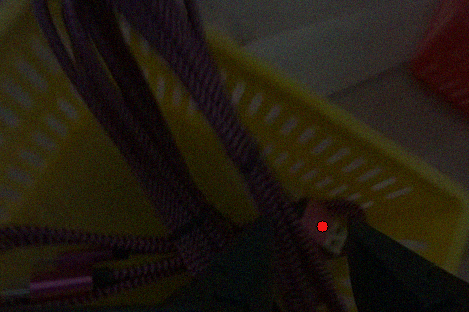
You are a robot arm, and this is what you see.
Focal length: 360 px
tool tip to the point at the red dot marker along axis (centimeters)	2
